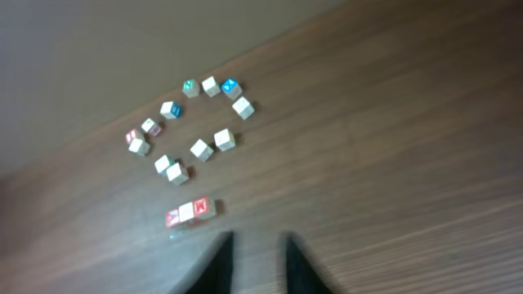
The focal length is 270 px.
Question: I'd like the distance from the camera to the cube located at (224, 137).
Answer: approximately 53.3 centimetres

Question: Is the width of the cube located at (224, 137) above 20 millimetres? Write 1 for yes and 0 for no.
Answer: 1

